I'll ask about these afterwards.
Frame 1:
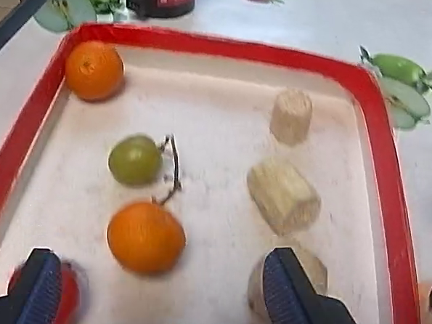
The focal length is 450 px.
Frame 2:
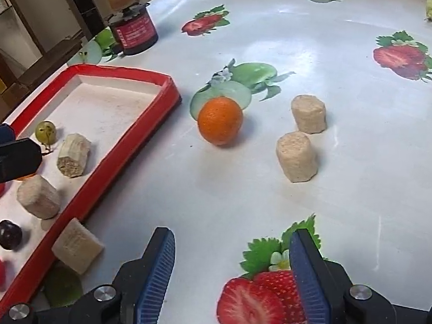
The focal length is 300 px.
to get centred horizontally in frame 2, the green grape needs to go right.
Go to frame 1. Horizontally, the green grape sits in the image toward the left.
